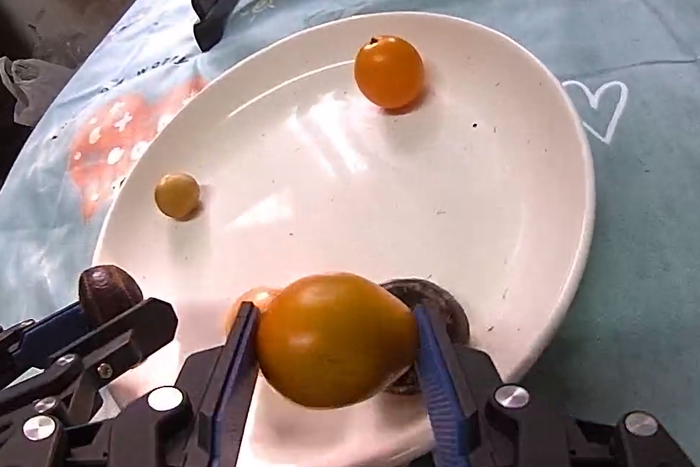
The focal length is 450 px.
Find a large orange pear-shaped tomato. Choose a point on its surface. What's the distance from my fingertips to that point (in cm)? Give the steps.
Where the fingertips would meet: pixel (344, 323), depth ≈ 12.9 cm
Large orange pear-shaped tomato: pixel (336, 341), depth ≈ 10.1 cm
Forward = object depth - fingertip depth = 10.1 - 12.9 = -2.8 cm
Right of the fingertips ≈ -0.2 cm
Down from the fingertips ≈ -0.4 cm
Total distance = √(forward² + right² + down²) = √((-2.8)² + (-0.2)² + (-0.4)²) = 2.8 cm
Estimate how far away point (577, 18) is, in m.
0.243
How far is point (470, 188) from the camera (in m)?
0.193
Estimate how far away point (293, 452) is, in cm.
14.2
